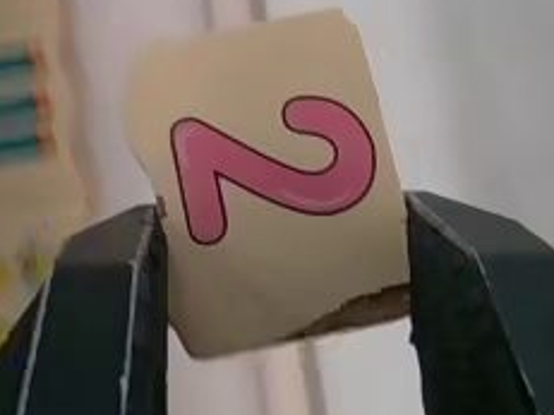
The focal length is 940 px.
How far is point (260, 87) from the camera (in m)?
0.101
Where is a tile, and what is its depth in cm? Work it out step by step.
Position in the image: (255, 130)
Edges: (232, 31), (305, 334)
Span in pixels = √((305 − 232)² + (334 − 31)²) = 312 px
Real span ≈ 3.4 cm
Depth = focal length × real span / span in pixels = 940 × 3.4 / 312 = 10.2 cm
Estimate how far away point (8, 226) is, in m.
0.174
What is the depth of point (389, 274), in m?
0.097
